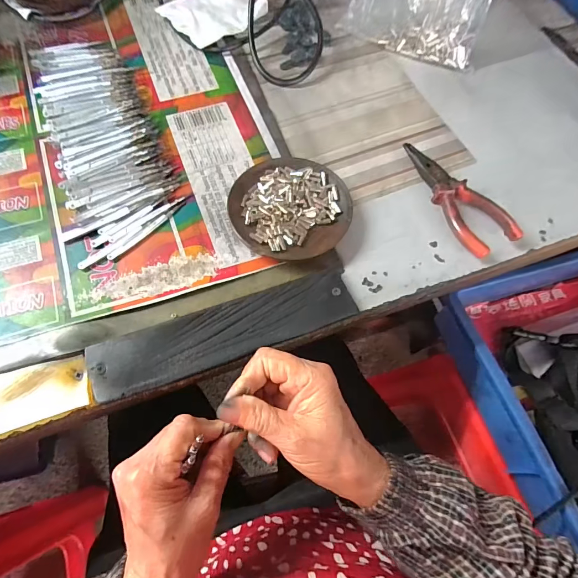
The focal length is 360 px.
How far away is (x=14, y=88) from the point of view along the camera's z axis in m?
0.396

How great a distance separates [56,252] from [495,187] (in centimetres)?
45.6

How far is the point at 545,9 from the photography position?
0.578 metres

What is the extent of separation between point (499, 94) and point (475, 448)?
0.440 metres

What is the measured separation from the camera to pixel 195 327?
29.2cm

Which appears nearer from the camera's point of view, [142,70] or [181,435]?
[181,435]

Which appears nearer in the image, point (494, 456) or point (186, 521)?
point (186, 521)

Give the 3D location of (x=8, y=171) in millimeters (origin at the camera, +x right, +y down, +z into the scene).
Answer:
(-287, -118, 346)

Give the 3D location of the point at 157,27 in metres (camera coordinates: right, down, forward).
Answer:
(-0.170, -0.326, 0.467)

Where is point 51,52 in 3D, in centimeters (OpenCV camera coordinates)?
(-28.4, -27.7, 42.2)

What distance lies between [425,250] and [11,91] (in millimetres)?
483

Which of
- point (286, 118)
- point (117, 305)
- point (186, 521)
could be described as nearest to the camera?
point (186, 521)

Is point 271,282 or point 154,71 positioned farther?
point 154,71

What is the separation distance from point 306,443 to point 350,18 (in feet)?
1.710

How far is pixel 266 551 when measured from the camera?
29.0cm

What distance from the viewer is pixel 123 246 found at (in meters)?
0.325

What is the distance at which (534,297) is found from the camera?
1.846 ft

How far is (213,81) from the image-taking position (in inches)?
17.11

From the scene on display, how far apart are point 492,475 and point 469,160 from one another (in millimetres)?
385

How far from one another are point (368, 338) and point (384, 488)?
0.793 m

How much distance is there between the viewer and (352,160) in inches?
16.15

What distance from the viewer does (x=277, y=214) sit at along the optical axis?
34.4 cm

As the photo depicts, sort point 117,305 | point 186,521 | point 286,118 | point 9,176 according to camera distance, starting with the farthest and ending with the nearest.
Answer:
point 286,118, point 9,176, point 117,305, point 186,521
